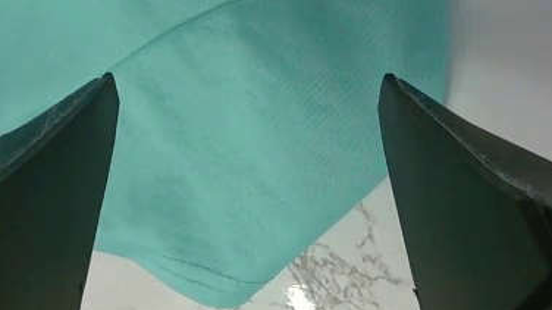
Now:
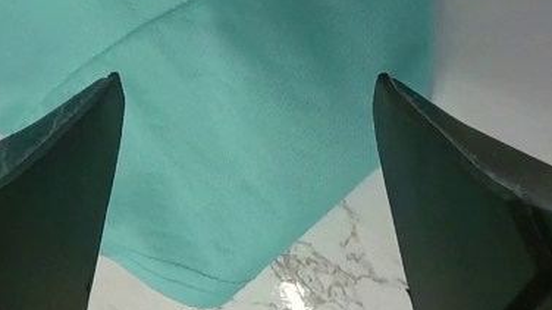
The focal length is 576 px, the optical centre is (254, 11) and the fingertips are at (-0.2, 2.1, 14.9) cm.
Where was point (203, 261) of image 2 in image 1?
[223, 262]
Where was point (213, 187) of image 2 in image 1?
[233, 190]
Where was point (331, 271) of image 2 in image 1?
[347, 272]
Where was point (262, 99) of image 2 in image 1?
[281, 104]
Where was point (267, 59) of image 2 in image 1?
[287, 66]
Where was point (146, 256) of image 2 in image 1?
[166, 257]
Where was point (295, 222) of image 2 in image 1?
[313, 224]
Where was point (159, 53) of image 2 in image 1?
[181, 60]
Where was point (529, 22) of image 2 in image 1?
[541, 31]
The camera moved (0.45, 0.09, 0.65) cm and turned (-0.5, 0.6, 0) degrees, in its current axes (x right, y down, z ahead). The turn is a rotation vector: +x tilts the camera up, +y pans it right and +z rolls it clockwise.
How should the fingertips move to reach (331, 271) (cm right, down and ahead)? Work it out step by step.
Match in image 1: (347, 272)
Lens distortion: small
Corrected for the turn = (347, 272) rotated by (0.5, -0.6, 0) degrees = (340, 266)
Disparity in x = 340 - 331 = 9 px, too small to triangulate
Depth by eye ~ 19.8 cm
Right of the camera = (x - centre x) * depth / focal length = (331 - 254) * 19.8 / 576 = 2.6 cm
Down from the camera = (y - centre y) * depth / focal length = (271 - 11) * 19.8 / 576 = 8.9 cm
From the fingertips = (right, down, depth) - fingertips = (2.6, 8.9, 19.8) - (-0.2, 2.1, 14.9) = (2.8, 6.8, 4.9) cm
Between the fingers? no
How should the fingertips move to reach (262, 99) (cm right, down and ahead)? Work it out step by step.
Match in image 1: (281, 104)
Lens distortion: small
Corrected for the turn = (281, 104) rotated by (0.5, -0.6, 0) degrees = (275, 99)
Disparity in x = 275 - 262 = 13 px
Pixels from centre = 275 - 254 = 21 px
Depth = (focal length * move right - pixels from centre * move ahead) / disparity = (576 * 0.45 - 21 * 0.65) / 13 = (259.2 - 13.65) / 13 = 245.55 / 13 = 18.9 cm
Right of the camera = (x - centre x) * depth / focal length = (262 - 254) * 18.9 / 576 = 0.3 cm
Down from the camera = (y - centre y) * depth / focal length = (99 - 11) * 18.9 / 576 = 2.9 cm
From the fingertips = (right, down, depth) - fingertips = (0.3, 2.9, 18.9) - (-0.2, 2.1, 14.9) = (0.5, 0.8, 4.0) cm
Between the fingers? no
